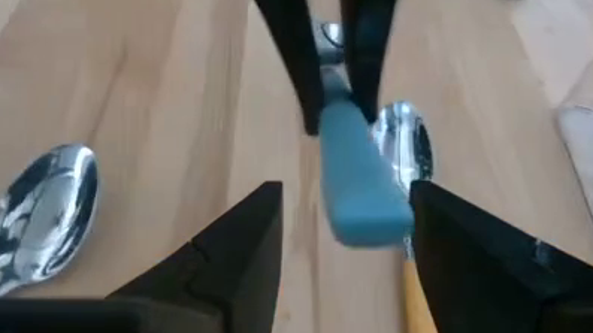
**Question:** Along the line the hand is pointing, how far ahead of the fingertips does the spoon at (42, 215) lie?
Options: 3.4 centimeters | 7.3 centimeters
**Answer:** 7.3 centimeters

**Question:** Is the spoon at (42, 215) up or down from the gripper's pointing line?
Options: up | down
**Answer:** down

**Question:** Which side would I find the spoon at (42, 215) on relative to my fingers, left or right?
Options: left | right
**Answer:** left

